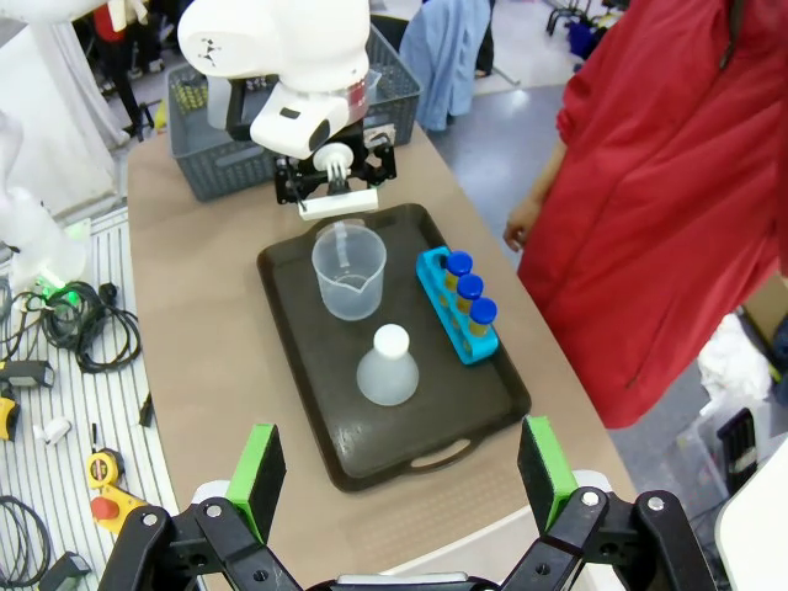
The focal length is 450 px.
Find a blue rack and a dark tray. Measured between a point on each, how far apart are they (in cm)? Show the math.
Blue rack: at (472, 347), depth ≈ 58.0 cm
Dark tray: at (371, 443), depth ≈ 56.9 cm
Offset across the image ≈ 18.3 cm
Depth offset = 58.0 − 56.9 = 1.1 cm
Total distance = √(offset across the image² + depth offset²) = √(18.3² + 1.1²) = 18.3 cm
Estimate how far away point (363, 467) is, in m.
0.56
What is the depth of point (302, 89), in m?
0.38
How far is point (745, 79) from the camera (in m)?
0.33
